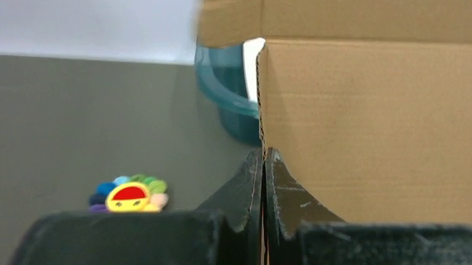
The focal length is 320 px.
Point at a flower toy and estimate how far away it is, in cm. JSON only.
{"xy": [134, 193], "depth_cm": 30.8}
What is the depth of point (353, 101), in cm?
19.0
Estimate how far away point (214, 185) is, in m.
0.350
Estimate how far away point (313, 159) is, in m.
0.188
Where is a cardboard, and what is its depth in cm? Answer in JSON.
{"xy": [387, 19], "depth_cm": 18.1}
